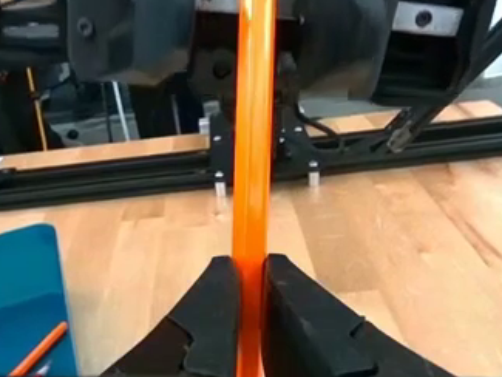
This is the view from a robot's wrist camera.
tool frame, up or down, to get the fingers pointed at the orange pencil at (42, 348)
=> For pointing at the orange pencil at (42, 348), the required vertical shift in the gripper frame is down.
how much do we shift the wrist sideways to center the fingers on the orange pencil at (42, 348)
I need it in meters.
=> The side-to-side move that centers the gripper on the orange pencil at (42, 348) is 0.131 meters to the left.
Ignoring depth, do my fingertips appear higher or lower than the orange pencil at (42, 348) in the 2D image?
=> In the 2D image, the fingertips appear higher than the orange pencil at (42, 348).
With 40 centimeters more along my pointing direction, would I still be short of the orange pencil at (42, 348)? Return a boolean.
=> False
